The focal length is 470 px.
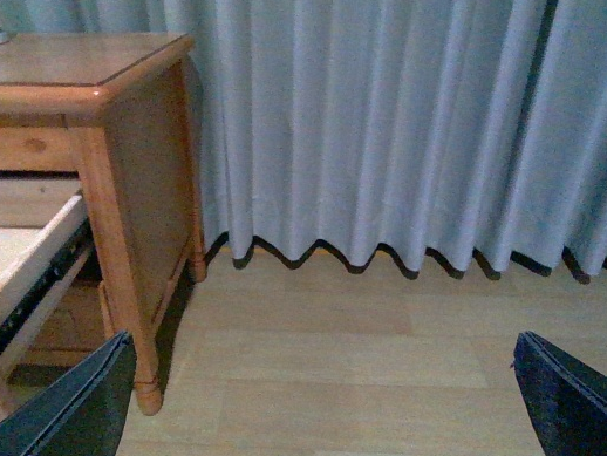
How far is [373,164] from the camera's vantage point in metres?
0.941

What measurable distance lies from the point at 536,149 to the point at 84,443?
38.33 inches

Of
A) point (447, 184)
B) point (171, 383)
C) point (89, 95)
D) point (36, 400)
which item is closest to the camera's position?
point (36, 400)

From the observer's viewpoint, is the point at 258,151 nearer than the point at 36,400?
No

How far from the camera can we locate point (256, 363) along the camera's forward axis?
827 mm

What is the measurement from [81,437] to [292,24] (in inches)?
33.72

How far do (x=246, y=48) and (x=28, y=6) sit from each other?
0.383m

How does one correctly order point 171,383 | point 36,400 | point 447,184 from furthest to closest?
point 447,184, point 171,383, point 36,400

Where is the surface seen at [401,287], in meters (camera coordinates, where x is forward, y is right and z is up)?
(1.053, 0.219, -0.135)

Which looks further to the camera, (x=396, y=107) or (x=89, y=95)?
(x=396, y=107)

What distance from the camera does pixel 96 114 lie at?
46.6 centimetres

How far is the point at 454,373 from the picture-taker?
0.826 m

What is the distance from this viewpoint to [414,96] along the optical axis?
905mm

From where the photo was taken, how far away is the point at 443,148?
2.973 ft

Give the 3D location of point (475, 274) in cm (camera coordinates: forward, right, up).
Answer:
(110.5, 40.2, -11.1)

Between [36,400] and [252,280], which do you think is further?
[252,280]

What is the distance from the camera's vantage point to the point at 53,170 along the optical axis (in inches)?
20.08

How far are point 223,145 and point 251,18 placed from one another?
250mm

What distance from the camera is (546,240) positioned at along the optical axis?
1.051 meters

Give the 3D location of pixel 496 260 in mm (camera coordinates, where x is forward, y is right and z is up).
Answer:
(1046, 426, -73)

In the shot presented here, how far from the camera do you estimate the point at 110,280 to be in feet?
1.859

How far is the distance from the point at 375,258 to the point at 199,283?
430mm

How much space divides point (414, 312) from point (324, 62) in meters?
0.526
